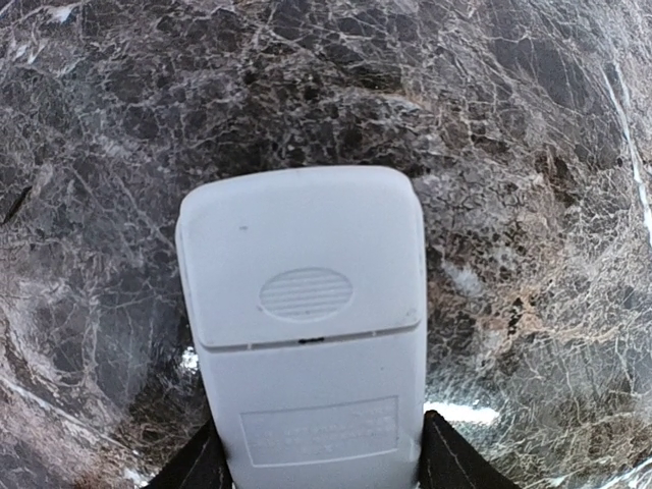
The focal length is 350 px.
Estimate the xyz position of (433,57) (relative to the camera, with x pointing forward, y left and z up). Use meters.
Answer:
(0.082, -0.032, 0.051)

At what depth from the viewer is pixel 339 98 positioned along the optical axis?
8.3 centimetres

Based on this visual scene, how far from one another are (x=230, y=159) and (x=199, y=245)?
0.088 feet

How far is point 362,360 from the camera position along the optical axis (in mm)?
74

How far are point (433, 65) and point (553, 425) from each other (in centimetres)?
13.5

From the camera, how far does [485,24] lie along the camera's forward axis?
8.1 centimetres

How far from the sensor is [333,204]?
0.069 m

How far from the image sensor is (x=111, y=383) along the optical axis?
9.2 centimetres

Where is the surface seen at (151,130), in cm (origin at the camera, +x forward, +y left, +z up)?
(8.2, 4.4, 3.0)

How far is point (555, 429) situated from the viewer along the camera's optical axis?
4.04 inches

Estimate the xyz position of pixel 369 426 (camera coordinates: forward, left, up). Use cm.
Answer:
(7.7, -1.3, -4.4)

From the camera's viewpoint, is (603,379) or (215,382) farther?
(603,379)

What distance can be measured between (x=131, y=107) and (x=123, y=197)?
2.5cm

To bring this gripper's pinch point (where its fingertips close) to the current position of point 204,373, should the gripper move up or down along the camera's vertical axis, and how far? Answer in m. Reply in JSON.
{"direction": "up", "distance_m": 0.025}

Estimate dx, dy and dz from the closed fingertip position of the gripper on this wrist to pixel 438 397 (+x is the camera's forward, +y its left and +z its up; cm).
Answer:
(0.4, -3.5, 0.7)

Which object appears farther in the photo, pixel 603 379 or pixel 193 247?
pixel 603 379

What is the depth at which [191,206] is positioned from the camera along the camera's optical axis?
0.223 feet

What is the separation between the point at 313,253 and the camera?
7.0 centimetres

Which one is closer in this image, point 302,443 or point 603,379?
point 302,443

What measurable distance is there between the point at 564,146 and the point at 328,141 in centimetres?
7.4

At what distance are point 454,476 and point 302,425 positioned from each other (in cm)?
3.9

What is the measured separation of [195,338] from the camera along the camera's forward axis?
0.073 m

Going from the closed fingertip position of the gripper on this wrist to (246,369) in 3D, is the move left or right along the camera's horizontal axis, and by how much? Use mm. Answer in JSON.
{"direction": "left", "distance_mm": 18}

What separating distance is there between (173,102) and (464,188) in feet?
0.264

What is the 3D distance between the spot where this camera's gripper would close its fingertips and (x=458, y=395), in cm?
4.3
